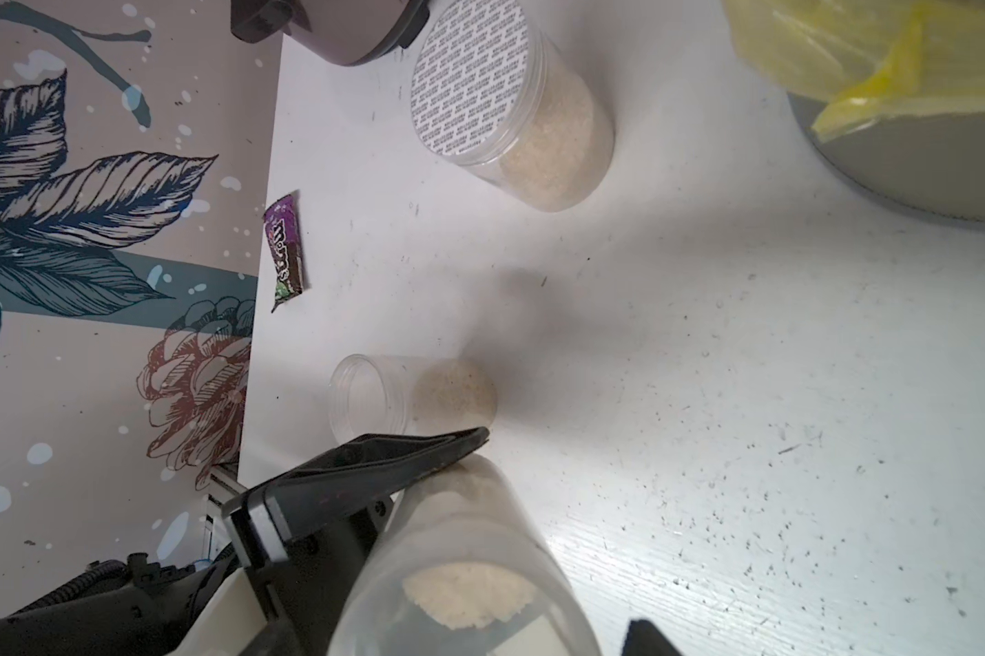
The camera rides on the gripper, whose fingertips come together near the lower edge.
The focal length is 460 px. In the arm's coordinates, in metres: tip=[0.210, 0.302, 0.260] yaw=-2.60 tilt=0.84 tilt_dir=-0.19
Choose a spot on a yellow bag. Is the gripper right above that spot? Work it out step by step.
Yellow bag: at (883, 54)
Going straight down, the gripper lands at: (721, 490)
Error right in the image ~ 0.071 m
Error up in the image ~ 0.125 m
Image right, in the arm's axes = (cos(yaw), sin(yaw)) = (cos(-2.60), sin(-2.60)) = (-0.857, -0.516)
Image up, in the arm's axes = (-sin(yaw), cos(yaw)) = (0.516, -0.857)
Move = error right * image right + error up * image up = 0.071 * (-0.857, -0.516) + 0.125 * (0.516, -0.857) = (0.004, -0.144) m
New position = tip + move = (0.210, 0.302) + (0.004, -0.144) = (0.214, 0.158) m
Length of the move = sqrt(0.004**2 + (-0.144)**2) = 0.144 m
Lined up (within 0.02 m)? 0.144 >= 0.02, so no
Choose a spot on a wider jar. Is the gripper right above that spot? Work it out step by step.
Wider jar: at (511, 117)
Going straight down, the gripper lands at: (721, 490)
Error right in the image ~ -0.070 m
Error up in the image ~ 0.189 m
Image right, in the arm's axes = (cos(yaw), sin(yaw)) = (cos(-2.60), sin(-2.60)) = (-0.857, -0.516)
Image up, in the arm's axes = (-sin(yaw), cos(yaw)) = (0.516, -0.857)
Move = error right * image right + error up * image up = -0.070 * (-0.857, -0.516) + 0.189 * (0.516, -0.857) = (0.158, -0.126) m
New position = tip + move = (0.210, 0.302) + (0.158, -0.126) = (0.368, 0.176) m
Length of the move = sqrt(0.158**2 + (-0.126)**2) = 0.202 m
Lined up (within 0.02 m)? 0.202 >= 0.02, so no
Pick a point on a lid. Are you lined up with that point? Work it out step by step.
Lid: at (470, 73)
Going straight down, the gripper lands at: (721, 490)
Error right in the image ~ -0.092 m
Error up in the image ~ 0.218 m
Image right, in the arm's axes = (cos(yaw), sin(yaw)) = (cos(-2.60), sin(-2.60)) = (-0.857, -0.516)
Image up, in the arm's axes = (-sin(yaw), cos(yaw)) = (0.516, -0.857)
Move = error right * image right + error up * image up = -0.092 * (-0.857, -0.516) + 0.218 * (0.516, -0.857) = (0.191, -0.139) m
New position = tip + move = (0.210, 0.302) + (0.191, -0.139) = (0.401, 0.163) m
Length of the move = sqrt(0.191**2 + (-0.139)**2) = 0.236 m
Lined up (within 0.02 m)? 0.236 >= 0.02, so no
